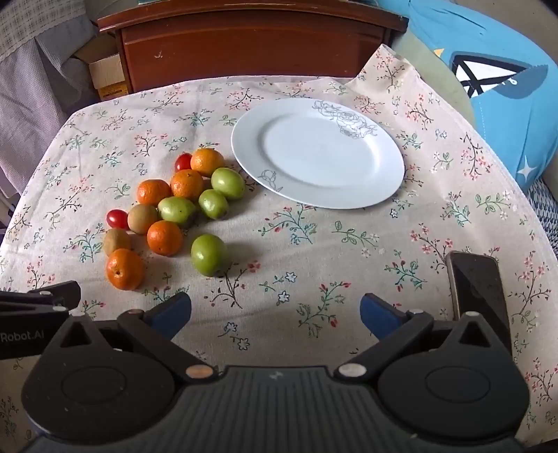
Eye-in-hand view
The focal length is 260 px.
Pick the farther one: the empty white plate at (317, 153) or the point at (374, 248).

the empty white plate at (317, 153)

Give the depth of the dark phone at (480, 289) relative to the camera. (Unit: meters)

about 0.188 meters

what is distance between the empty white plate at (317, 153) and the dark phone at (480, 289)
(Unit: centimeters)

about 22.7 centimeters

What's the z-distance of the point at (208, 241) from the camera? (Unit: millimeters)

about 185 millimeters

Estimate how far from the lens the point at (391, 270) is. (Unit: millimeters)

about 208 millimeters

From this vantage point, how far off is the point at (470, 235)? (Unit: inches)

about 9.3 inches

